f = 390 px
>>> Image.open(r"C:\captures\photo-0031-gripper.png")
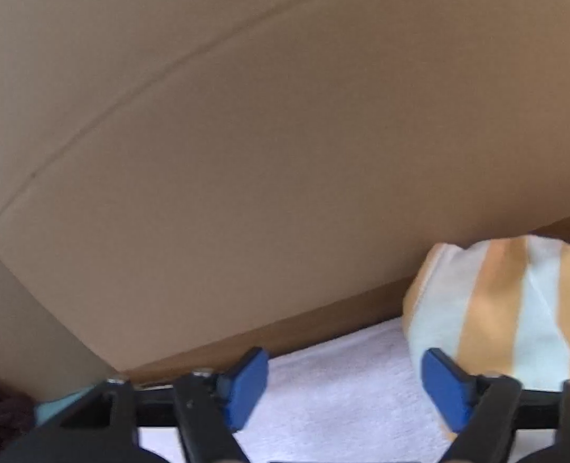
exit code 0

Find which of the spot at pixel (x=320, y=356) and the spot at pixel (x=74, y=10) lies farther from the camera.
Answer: the spot at pixel (x=320, y=356)
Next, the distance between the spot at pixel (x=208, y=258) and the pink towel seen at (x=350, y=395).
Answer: 9.1 centimetres
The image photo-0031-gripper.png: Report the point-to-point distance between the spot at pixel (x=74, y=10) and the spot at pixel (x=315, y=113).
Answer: 11.1 centimetres
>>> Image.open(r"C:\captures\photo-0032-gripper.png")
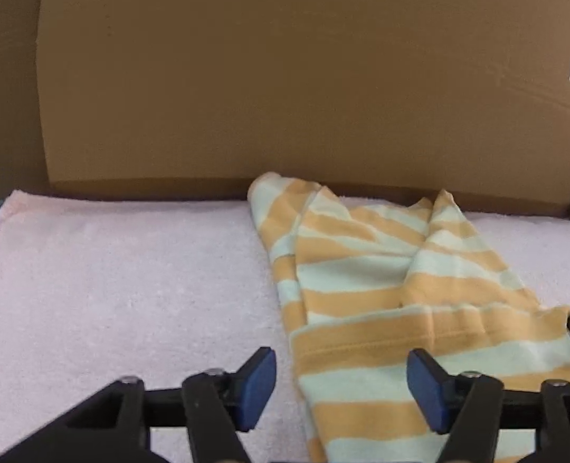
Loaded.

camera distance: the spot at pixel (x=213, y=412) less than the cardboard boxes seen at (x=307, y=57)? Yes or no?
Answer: yes
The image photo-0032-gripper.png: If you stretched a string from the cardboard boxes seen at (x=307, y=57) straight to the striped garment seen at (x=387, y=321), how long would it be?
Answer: 23.6 centimetres
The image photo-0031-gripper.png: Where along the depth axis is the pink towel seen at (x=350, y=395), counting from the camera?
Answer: 16.5 centimetres
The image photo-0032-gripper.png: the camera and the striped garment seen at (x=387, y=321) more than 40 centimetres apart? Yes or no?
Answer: no
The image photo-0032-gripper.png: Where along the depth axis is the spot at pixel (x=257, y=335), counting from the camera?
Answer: 22.0 centimetres
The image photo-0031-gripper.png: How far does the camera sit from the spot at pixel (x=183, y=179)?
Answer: 16.1 centimetres
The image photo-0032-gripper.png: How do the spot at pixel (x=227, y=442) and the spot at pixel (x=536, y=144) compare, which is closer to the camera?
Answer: the spot at pixel (x=227, y=442)
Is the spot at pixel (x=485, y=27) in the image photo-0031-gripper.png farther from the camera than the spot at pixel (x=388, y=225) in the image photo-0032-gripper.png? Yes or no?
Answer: no
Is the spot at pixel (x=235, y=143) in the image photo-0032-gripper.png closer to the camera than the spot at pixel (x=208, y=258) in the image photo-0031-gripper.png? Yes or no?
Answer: no
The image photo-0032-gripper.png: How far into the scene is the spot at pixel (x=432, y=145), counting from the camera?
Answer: 38.0 centimetres
